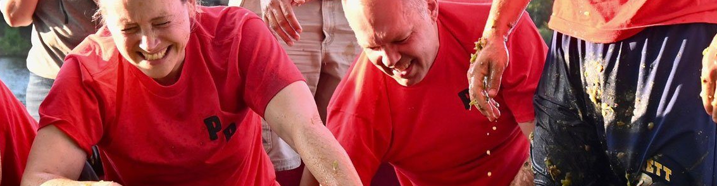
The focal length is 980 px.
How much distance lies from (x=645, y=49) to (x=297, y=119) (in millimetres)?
815

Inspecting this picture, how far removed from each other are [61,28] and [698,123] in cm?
242

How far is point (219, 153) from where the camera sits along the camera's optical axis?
2.63m

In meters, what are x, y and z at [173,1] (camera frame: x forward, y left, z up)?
(2.32, 0.44, 0.22)

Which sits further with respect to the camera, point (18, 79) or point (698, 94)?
point (18, 79)

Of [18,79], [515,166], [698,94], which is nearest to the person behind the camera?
[698,94]

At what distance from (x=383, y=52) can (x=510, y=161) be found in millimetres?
617

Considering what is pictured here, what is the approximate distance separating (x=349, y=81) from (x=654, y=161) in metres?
0.93

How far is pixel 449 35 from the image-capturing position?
2.74m

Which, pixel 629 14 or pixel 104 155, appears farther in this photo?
pixel 104 155

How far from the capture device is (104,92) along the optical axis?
2450 millimetres

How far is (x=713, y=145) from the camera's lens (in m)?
2.04

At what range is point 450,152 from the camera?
286cm

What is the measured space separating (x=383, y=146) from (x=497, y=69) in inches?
20.3

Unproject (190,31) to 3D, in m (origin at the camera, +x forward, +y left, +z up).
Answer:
(2.48, 0.43, 0.16)

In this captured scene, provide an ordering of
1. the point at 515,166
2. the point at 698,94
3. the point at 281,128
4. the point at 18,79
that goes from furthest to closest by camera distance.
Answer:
the point at 18,79, the point at 515,166, the point at 281,128, the point at 698,94

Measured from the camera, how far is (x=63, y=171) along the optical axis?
2.33 meters

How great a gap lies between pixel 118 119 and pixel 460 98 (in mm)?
941

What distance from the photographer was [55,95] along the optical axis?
238 cm

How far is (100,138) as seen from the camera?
2550 mm

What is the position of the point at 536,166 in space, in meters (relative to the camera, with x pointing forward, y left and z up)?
(2.49, -0.45, -0.19)

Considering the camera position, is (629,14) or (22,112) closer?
(629,14)

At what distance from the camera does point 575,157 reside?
238 centimetres
